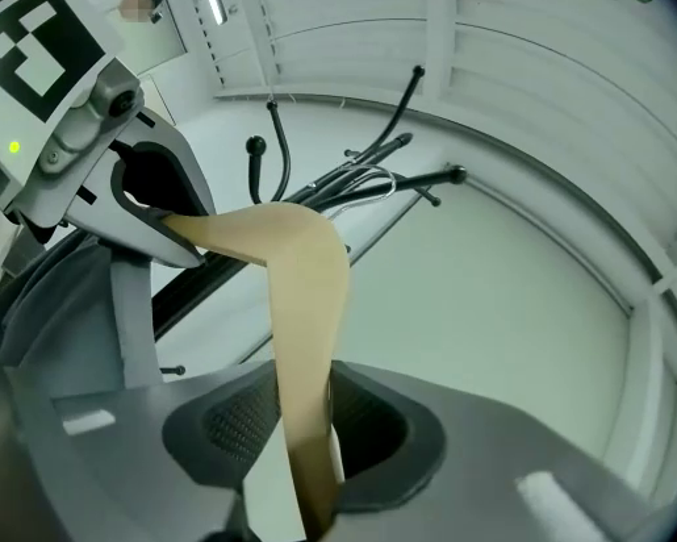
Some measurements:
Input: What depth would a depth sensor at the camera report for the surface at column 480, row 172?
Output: 104.4 centimetres
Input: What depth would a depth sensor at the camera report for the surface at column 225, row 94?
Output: 237.9 centimetres
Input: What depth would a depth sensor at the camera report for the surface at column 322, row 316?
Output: 10.2 centimetres
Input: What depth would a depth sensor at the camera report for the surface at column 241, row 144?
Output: 137.3 centimetres
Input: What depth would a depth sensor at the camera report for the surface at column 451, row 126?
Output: 112.5 centimetres
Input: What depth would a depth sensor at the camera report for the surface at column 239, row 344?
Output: 62.5 centimetres
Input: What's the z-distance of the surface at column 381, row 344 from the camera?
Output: 66.7 centimetres
